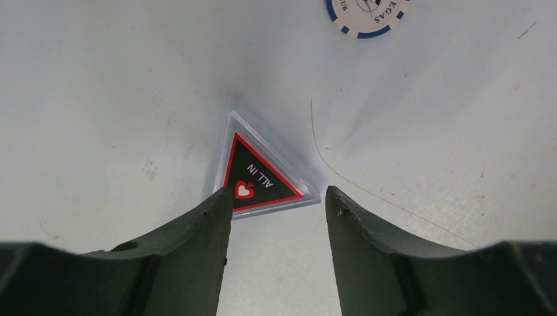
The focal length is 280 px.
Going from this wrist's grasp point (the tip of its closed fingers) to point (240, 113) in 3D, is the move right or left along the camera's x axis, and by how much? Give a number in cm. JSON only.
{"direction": "left", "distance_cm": 2.1}

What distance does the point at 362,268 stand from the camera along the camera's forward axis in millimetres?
83

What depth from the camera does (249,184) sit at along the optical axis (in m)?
0.163

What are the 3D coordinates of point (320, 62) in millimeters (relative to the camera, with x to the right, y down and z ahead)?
(21, -49, 146)

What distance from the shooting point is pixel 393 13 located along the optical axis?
0.136 meters

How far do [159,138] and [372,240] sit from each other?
0.441 ft

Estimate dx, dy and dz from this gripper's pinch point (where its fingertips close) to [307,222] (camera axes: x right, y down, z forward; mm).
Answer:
(18, 21, 29)

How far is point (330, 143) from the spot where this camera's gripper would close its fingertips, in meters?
0.042

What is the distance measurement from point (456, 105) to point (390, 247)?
11.3cm

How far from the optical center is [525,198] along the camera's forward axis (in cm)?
16.3

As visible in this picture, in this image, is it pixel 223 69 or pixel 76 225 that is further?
pixel 76 225

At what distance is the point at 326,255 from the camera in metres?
0.185

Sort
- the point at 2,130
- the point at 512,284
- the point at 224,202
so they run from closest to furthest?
the point at 512,284, the point at 224,202, the point at 2,130

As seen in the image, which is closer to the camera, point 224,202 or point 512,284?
point 512,284

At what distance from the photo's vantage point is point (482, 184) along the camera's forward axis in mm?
162

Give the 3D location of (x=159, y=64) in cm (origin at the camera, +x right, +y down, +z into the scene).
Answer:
(-6.5, -5.1, 15.2)

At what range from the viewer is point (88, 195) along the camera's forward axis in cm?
18.2

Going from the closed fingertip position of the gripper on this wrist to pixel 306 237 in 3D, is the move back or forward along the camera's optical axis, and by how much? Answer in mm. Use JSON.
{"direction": "forward", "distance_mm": 32}

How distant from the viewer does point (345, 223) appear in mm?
103

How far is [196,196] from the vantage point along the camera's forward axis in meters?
0.177

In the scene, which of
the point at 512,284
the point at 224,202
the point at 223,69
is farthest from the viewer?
the point at 223,69

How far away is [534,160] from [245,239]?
6.89 inches

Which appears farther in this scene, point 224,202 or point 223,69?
point 223,69

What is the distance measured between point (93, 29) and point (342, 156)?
15.1cm

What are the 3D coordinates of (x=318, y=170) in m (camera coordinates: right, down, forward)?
(0.022, 0.007, 0.166)

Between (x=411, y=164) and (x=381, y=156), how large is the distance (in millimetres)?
18

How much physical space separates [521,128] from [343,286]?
0.430 feet
